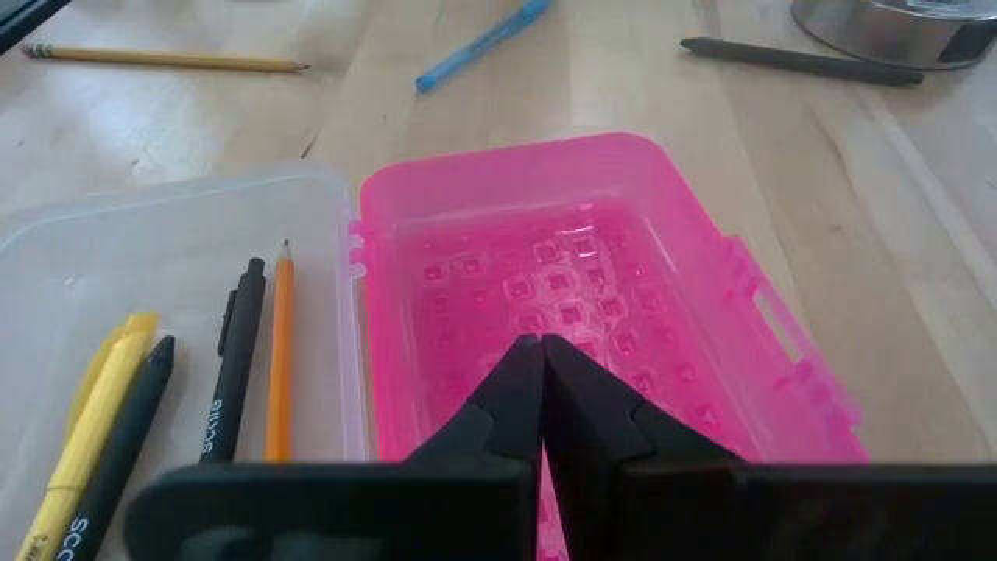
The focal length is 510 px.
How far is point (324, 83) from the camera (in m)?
0.31
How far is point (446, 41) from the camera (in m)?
0.34
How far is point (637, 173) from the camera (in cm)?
23.0
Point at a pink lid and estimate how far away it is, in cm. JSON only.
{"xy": [546, 314], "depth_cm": 20.4}
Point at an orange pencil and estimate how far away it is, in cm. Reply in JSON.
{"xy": [282, 351], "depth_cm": 18.7}
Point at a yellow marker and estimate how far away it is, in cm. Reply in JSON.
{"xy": [86, 412], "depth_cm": 16.5}
